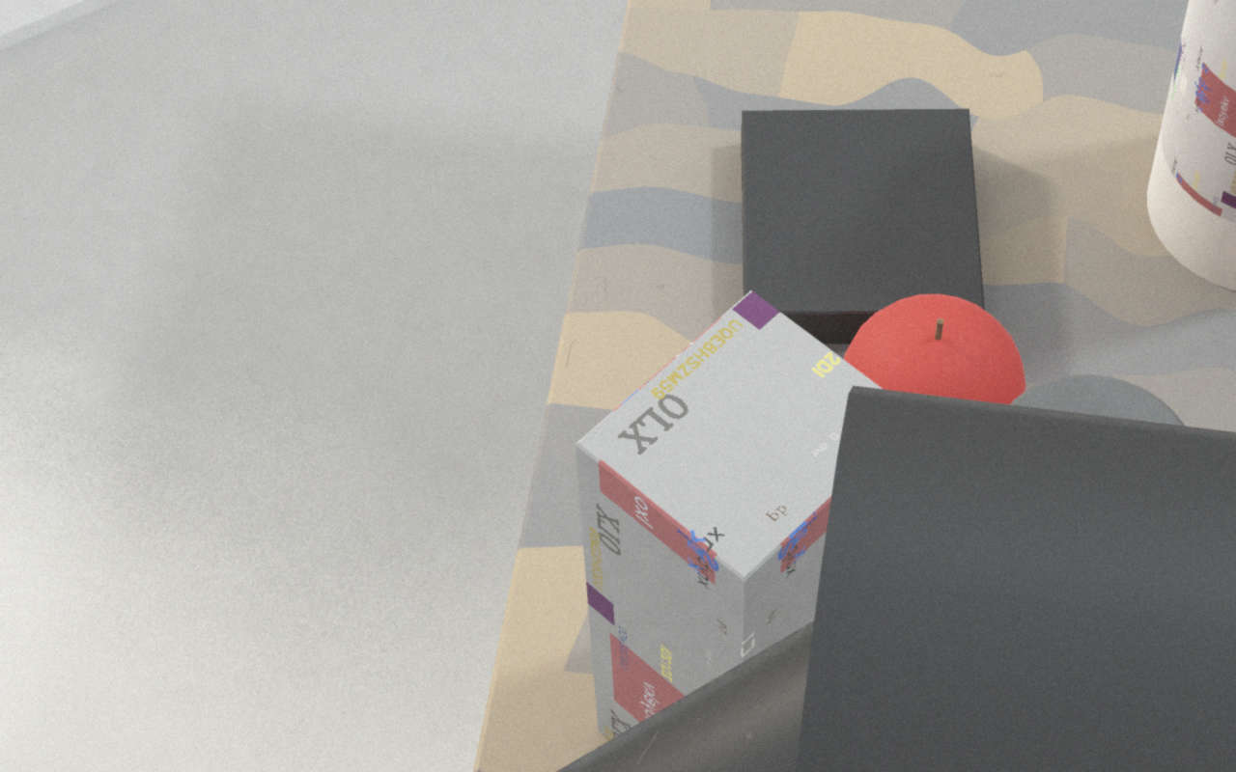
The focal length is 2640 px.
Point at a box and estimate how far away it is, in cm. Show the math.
Pixel: (857, 212)
Endpoints: (743, 227), (977, 225)
Apparent size = sqrt((977 - 743)^2 + (227 - 225)^2) = 234 px
True size: about 9.1 cm
Depth = focal length * true size / apparent size = 2640 * 9.1 / 234 = 102.7 cm
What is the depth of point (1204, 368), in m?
1.01
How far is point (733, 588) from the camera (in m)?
0.76
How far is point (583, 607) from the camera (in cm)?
96.3
